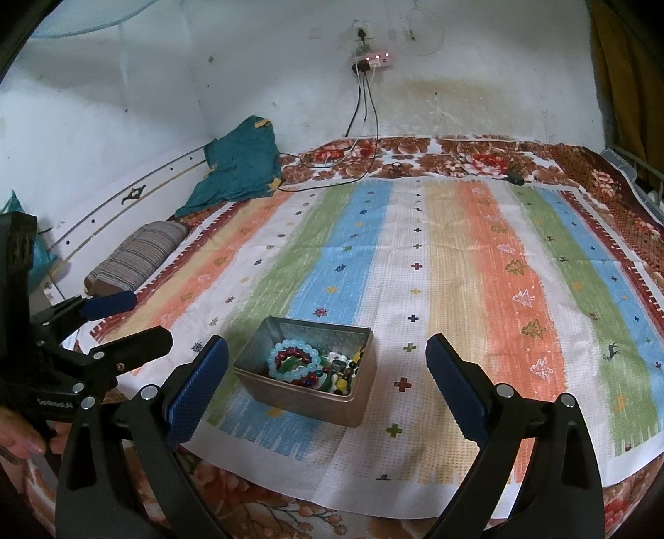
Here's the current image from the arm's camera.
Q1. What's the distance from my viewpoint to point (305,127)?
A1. Approximately 108.6 centimeters.

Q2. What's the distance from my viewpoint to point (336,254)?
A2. Approximately 52.1 centimeters.

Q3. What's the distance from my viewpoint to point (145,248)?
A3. Approximately 65.9 centimeters.

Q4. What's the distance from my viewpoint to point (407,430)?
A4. Approximately 21.7 centimeters.

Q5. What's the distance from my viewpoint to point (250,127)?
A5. Approximately 110.1 centimeters.

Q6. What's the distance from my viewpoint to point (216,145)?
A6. Approximately 116.9 centimeters.

